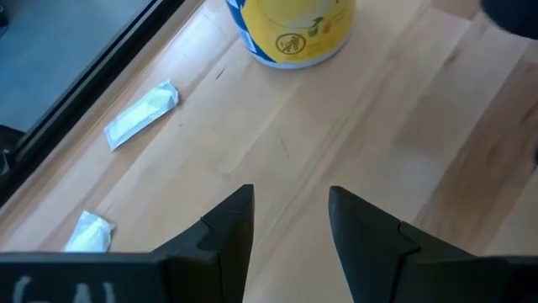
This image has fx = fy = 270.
how far is the small white packet at pixel (90,239) off the gripper line vertically in the hand cam
Give it in mm. Answer in a sentence.

Nudge it 99 millimetres down.

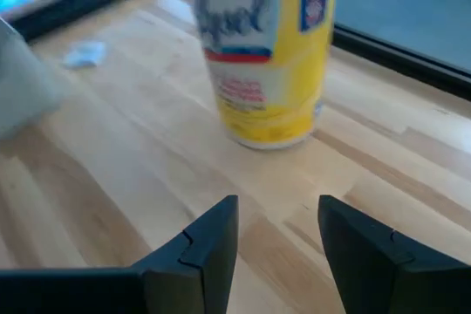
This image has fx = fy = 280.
how far is the yellow label at pixel (266,38) off the gripper line vertically in the hand cam
Give it in mm. Answer in a sentence.

Nudge it 63 millimetres up.

